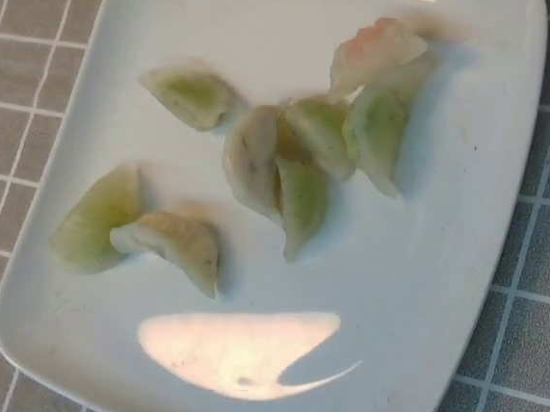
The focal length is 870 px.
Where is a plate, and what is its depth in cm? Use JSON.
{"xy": [283, 374], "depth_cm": 37.9}
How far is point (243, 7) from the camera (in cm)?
42.5
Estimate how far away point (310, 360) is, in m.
0.38
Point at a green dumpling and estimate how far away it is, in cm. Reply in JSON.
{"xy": [305, 185], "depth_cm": 37.9}
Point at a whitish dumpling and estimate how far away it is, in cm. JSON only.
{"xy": [108, 206], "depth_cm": 41.5}
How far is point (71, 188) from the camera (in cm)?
44.4
